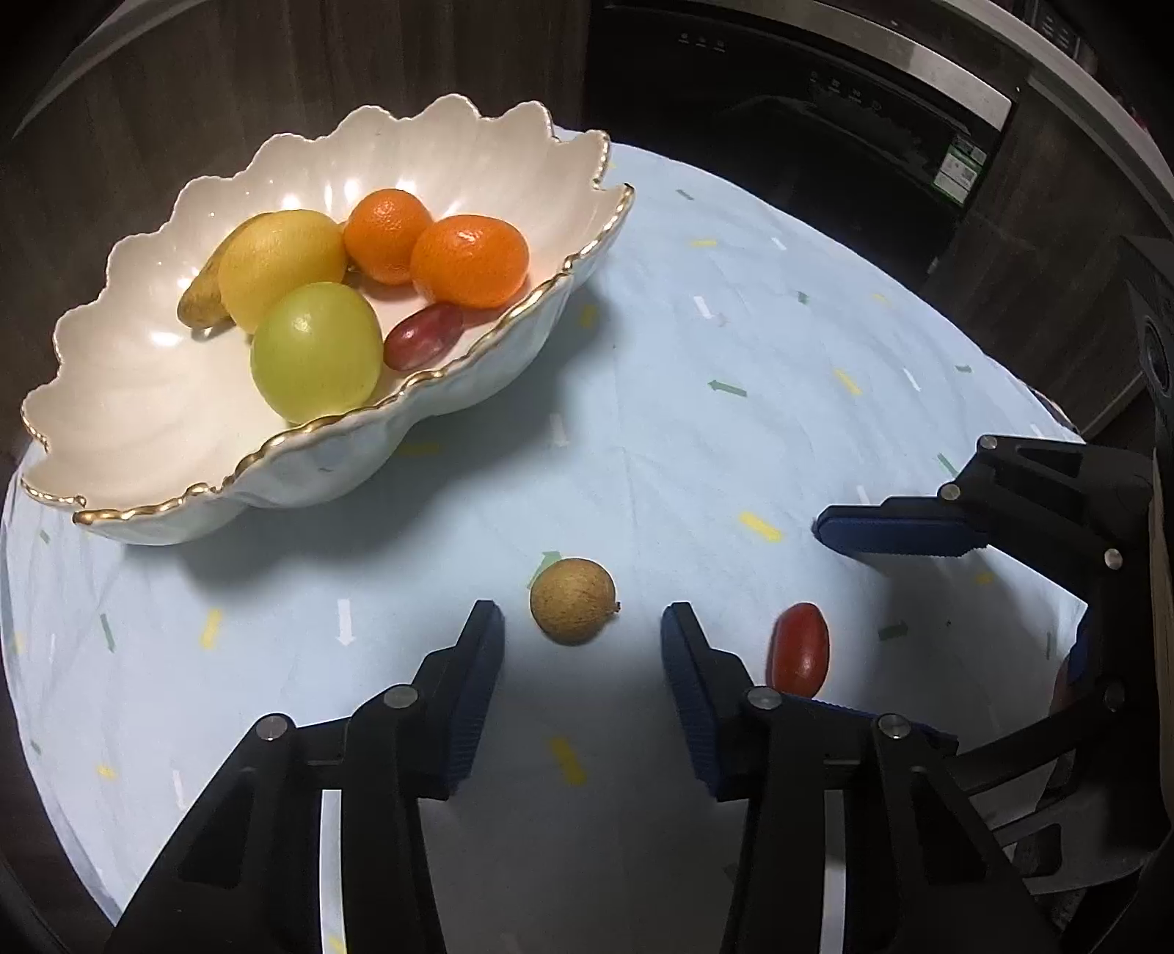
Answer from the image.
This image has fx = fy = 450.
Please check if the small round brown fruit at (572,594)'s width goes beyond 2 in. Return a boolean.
False

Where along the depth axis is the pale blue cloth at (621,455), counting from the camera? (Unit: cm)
Approximately 15.1 cm

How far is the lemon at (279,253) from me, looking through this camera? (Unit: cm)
Approximately 12.7 cm

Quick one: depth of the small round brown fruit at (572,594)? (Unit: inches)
Approximately 4.4 in

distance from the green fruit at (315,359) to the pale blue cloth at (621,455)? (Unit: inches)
Approximately 4.1 in

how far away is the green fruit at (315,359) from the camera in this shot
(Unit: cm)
Approximately 11.3 cm

